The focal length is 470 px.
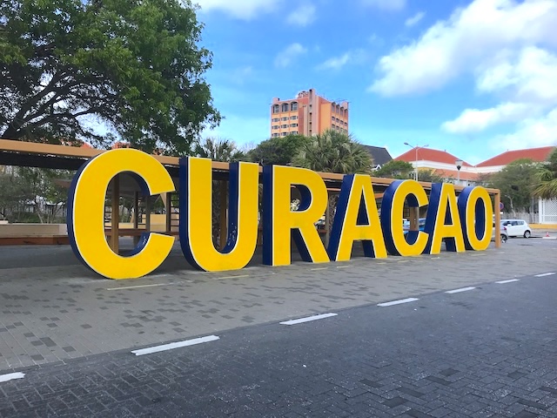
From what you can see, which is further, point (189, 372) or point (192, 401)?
point (189, 372)

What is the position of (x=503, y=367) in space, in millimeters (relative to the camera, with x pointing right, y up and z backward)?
(2374, -1676, -4922)

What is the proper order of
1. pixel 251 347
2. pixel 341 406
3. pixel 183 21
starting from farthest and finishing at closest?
pixel 183 21 → pixel 251 347 → pixel 341 406

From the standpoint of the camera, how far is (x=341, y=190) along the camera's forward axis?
15.5m

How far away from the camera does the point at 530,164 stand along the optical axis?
60.8 m

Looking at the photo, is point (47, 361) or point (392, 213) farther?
point (392, 213)

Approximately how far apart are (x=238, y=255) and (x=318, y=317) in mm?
5762

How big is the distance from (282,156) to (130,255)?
119ft

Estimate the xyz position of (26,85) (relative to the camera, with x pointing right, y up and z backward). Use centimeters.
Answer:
(-795, 389, -1472)

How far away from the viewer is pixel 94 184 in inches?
410

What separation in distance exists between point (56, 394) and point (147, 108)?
11.8m

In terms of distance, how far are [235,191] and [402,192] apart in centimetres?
721

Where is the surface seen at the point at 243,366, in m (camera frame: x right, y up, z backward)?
(-0.37, -1.66, -4.93)

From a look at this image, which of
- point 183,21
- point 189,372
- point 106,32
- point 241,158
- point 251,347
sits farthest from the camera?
point 241,158

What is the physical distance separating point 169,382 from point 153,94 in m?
11.9

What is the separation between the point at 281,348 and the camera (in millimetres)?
5617

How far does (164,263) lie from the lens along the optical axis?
46.0ft

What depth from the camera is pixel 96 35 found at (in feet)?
42.6

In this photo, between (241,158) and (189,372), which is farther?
(241,158)

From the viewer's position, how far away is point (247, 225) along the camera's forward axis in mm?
12945

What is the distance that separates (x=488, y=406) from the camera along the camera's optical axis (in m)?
3.91

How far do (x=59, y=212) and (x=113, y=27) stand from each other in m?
30.9

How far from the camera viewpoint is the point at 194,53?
659 inches
